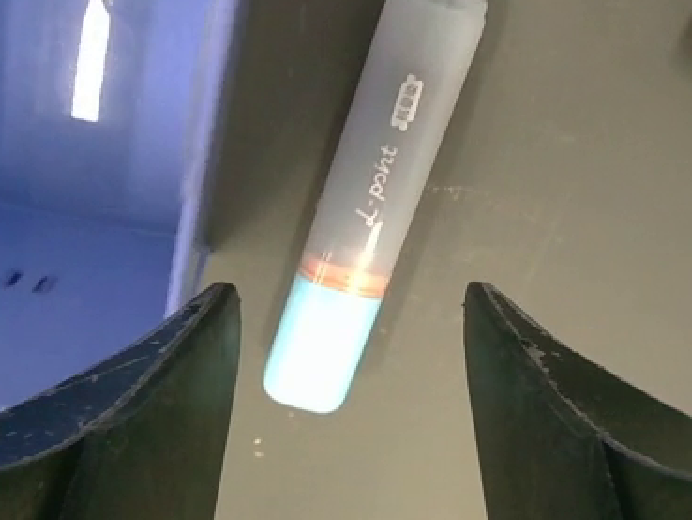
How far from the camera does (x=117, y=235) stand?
19.1cm

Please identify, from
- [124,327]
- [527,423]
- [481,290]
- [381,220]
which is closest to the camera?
[527,423]

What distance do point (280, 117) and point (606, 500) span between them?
0.453 ft

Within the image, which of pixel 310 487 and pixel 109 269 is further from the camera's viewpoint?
pixel 310 487

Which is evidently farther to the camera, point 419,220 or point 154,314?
point 419,220

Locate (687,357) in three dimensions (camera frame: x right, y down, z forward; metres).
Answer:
(0.101, 0.029, 0.215)

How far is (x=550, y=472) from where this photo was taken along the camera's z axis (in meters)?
0.084

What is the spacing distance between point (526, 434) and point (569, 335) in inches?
4.91

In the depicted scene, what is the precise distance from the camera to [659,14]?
16.9 centimetres

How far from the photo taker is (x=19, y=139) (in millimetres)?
185

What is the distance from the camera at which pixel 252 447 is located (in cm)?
23.5

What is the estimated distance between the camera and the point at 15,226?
18.4cm

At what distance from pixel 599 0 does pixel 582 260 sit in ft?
0.229

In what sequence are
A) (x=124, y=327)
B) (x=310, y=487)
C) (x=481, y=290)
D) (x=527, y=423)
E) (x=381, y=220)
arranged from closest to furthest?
(x=527, y=423), (x=481, y=290), (x=124, y=327), (x=381, y=220), (x=310, y=487)

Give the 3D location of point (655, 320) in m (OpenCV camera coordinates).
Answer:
(0.089, 0.017, 0.209)

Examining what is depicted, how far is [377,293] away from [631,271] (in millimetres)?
72

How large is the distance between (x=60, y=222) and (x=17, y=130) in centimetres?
2.5

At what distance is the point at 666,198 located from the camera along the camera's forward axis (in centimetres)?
19.2

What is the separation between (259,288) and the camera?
207 mm

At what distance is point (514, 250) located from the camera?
0.200m

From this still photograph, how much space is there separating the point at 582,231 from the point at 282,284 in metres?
0.083

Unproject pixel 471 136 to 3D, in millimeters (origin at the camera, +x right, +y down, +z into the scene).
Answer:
(32, -32, 185)

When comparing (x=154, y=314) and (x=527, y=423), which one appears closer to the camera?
(x=527, y=423)
